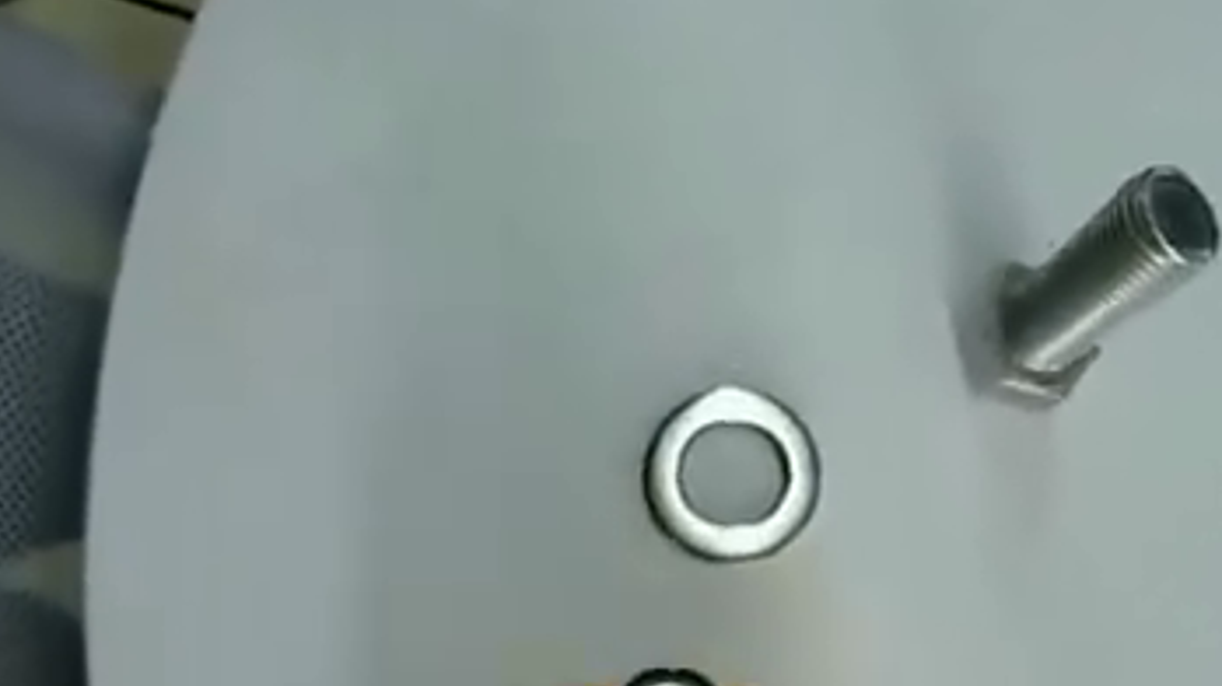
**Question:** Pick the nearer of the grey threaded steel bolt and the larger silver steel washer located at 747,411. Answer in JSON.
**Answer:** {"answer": "grey threaded steel bolt"}

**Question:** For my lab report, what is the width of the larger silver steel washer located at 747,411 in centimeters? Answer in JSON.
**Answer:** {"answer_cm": 3.3}

